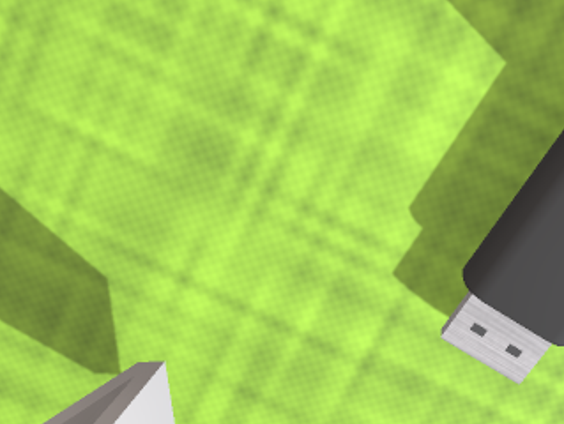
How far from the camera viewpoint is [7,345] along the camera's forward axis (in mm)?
152

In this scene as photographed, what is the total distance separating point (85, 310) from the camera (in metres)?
0.148

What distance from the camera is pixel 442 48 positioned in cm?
12.5

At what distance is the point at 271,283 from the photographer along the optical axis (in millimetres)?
141

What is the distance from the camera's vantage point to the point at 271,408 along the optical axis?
0.486 ft

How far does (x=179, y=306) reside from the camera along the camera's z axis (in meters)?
0.145
